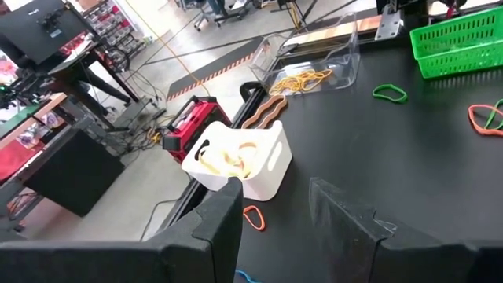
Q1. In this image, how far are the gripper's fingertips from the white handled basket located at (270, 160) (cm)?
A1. 33.1

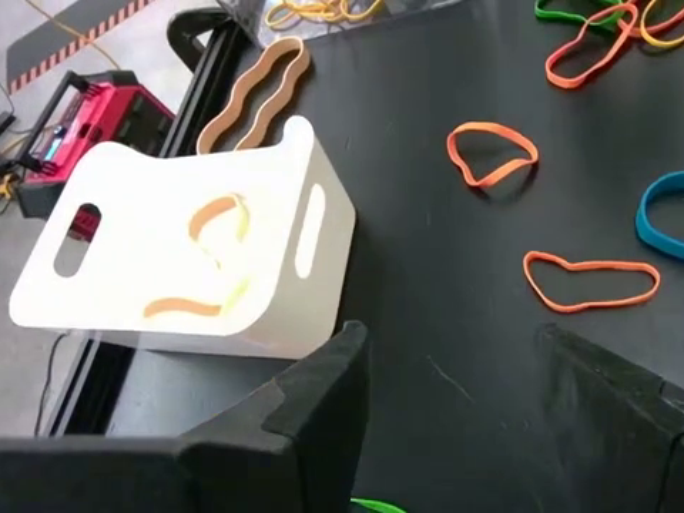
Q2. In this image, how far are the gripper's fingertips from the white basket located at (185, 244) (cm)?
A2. 31.7

